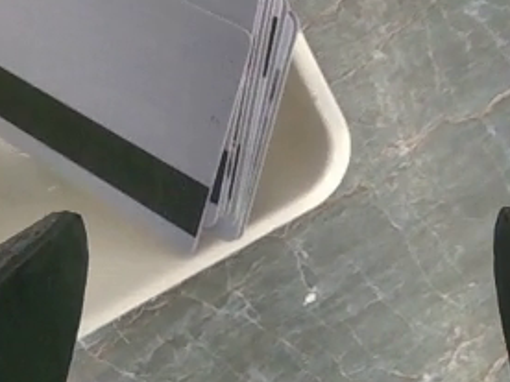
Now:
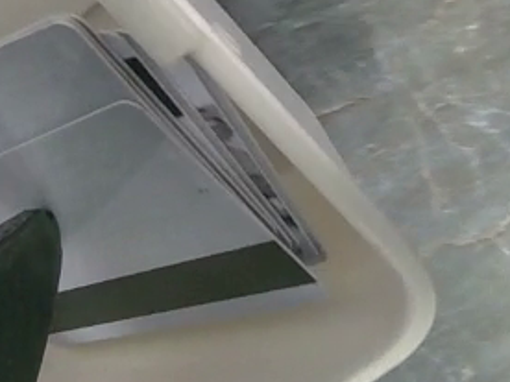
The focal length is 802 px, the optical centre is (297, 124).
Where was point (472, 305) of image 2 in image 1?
[463, 181]
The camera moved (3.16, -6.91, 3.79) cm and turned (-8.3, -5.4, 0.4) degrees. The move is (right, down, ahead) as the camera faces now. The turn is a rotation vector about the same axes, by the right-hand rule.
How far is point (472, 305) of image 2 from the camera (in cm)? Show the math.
Match in image 1: (463, 181)
Lens distortion: small
Without the rotation = (463, 181) rotated by (8.3, 5.4, -0.4) degrees = (544, 63)
Shift in y = 63 - 305 = -242 px
Pixels from centre = 63 - 124 = -61 px
Depth = (focal length * move down - pixels from centre * move ahead) / shift = (802 * (-6.91) - (-61) * 3.79) / (-242) = (-5541.82 - (-231.19)) / (-242) = -5310.63 / (-242) = 21.9 cm
